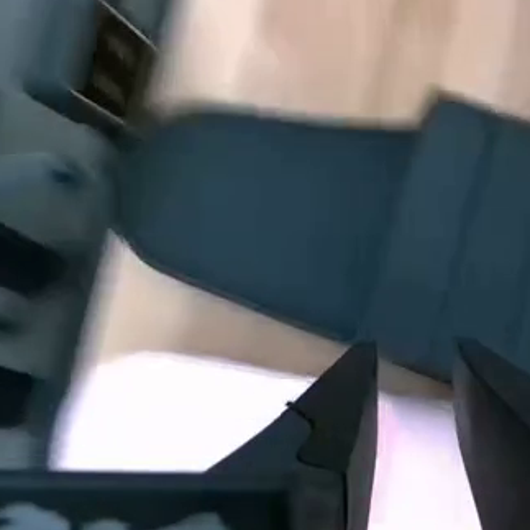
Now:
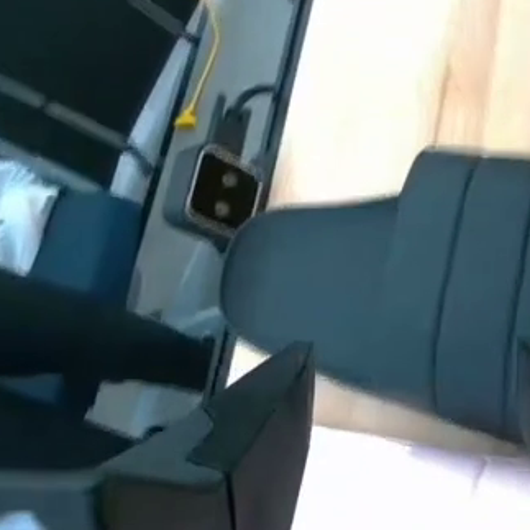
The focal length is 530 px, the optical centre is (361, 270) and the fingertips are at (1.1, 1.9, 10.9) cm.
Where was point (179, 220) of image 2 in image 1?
[50, 95]
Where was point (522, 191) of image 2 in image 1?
out of view
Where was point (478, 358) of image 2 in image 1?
[484, 325]
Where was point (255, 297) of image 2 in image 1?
[169, 213]
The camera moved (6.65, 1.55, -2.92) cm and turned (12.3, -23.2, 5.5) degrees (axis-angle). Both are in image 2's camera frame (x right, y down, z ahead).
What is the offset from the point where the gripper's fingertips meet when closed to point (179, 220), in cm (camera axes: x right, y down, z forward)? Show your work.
Same point in image 1: (50, 95)
Lens distortion: small
With the camera's turn undone = (50, 95) rotated by (-12.3, 23.2, -5.5) degrees = (293, 246)
Parallax in x = 293 − 179 = 114 px
Pixels from centre = 293 − 361 = -68 px
Depth = (focal length × move right − pixels from centre × move ahead) / parallax = (530 × 6.65 − (-68) × (-2.92)) / 114 = (3524.5 − 198.56) / 114 = 3325.94 / 114 = 29.2 cm
Right of the camera = (x − centre x) × depth / focal length = (179 − 361) × 29.2 / 530 = -10.0 cm
Down from the camera = (y − centre y) × depth / focal length = (220 − 270) × 29.2 / 530 = -2.8 cm
Offset = (right, down, depth) − fingertips = (-10.0, -2.8, 29.2) − (1.1, 1.9, 10.9) = (-11.1, -4.7, 18.3) cm
If I closed now, would that point be between the fingertips? no
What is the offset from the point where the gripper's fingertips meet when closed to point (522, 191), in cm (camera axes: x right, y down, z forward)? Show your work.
Same point in image 1: out of view, so can't triangulate
Depth by eye ≈ 16.3 cm
Right of the camera = (x − centre x) × depth / focal length = (522 − 361) × 16.3 / 530 = 5.0 cm
Down from the camera = (y − centre y) × depth / focal length = (191 − 270) × 16.3 / 530 = -2.4 cm
Offset = (right, down, depth) − fingertips = (5.0, -2.4, 16.3) − (1.1, 1.9, 10.9) = (3.9, -4.3, 5.4) cm
If I closed now, would that point be between the fingertips? no
